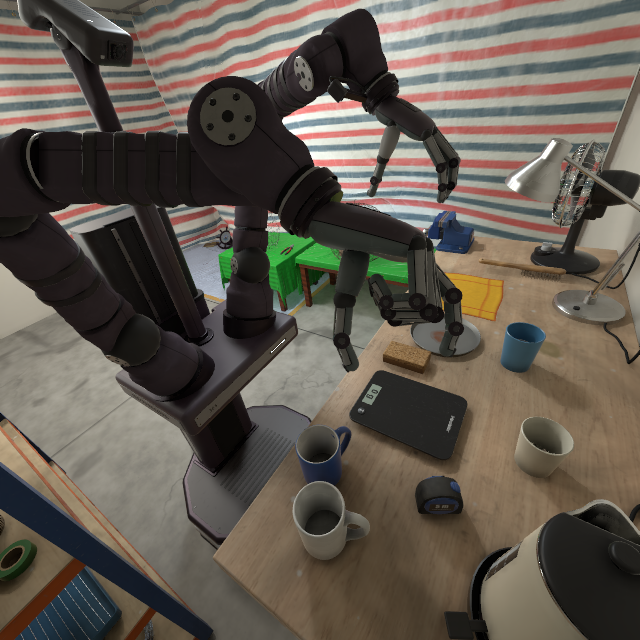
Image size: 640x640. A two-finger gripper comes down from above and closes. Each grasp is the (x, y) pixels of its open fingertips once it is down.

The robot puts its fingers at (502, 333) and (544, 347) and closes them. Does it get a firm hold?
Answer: Yes

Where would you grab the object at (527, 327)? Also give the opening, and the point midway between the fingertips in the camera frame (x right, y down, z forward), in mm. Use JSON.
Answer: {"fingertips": [[500, 336], [544, 348]], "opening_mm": 90, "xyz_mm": [481, 53, 744]}

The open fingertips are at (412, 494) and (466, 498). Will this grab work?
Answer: Yes

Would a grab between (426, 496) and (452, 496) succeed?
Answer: No

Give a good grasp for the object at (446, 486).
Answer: [[430, 474], [445, 518]]

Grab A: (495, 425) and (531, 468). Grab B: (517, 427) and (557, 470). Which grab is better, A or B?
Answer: B

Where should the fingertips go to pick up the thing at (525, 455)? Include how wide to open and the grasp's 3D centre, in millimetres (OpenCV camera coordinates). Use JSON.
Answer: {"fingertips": [[514, 430], [572, 462]], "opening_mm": 90, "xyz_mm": [391, 222, 551]}

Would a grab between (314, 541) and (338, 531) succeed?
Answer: No

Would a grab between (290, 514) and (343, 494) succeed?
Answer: Yes

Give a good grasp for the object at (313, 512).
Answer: [[300, 548], [351, 525]]

